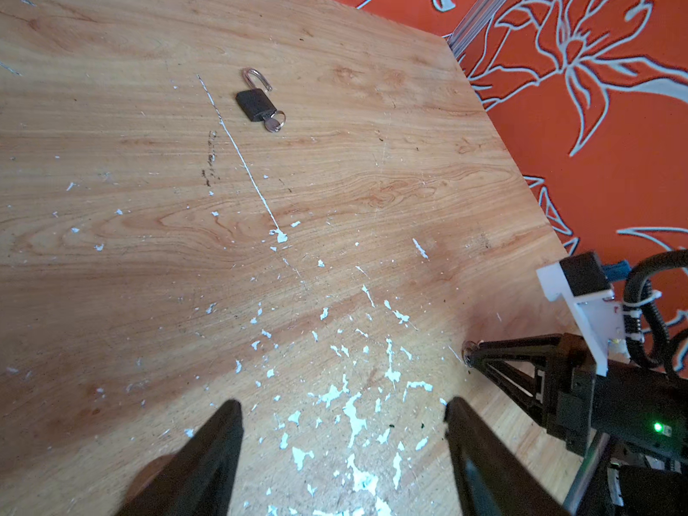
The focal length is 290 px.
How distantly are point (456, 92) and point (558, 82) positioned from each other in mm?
205

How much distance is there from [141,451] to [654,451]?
356mm

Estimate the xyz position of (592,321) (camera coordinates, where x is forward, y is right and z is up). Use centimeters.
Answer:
(23.7, 20.1, -4.8)

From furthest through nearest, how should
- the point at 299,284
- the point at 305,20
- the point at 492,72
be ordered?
the point at 492,72 → the point at 305,20 → the point at 299,284

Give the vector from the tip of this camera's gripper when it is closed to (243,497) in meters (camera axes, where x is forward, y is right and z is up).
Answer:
(0.093, -0.063, -0.094)

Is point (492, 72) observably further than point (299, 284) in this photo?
Yes

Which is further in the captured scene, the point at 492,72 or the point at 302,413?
the point at 492,72

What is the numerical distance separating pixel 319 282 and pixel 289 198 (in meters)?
0.084

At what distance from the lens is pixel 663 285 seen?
51.8 centimetres

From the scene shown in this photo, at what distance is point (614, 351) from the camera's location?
0.242 meters

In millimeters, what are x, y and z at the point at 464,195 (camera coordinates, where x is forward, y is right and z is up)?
(447, 187, 92)

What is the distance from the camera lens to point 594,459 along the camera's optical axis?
1.222 feet

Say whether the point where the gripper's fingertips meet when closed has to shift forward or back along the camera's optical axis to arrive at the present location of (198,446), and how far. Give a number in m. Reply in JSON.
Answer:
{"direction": "back", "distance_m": 0.022}

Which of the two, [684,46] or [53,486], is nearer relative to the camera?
[53,486]

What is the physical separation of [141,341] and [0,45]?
0.757ft

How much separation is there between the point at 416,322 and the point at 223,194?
0.734 ft

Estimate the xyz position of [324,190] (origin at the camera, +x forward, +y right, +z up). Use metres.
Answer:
(0.311, -0.021, 0.069)

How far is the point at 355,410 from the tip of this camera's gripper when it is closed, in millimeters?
164

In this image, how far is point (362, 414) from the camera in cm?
24.5

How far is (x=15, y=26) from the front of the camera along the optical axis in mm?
215

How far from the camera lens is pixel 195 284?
0.217m

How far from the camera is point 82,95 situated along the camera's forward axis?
222 mm

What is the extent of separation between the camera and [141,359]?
0.187m

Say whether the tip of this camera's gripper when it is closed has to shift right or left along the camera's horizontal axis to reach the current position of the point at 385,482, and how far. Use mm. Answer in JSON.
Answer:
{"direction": "right", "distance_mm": 34}

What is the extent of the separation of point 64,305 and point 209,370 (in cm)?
9.4

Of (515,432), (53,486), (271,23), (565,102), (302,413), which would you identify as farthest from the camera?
(565,102)

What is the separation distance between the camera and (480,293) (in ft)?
1.248
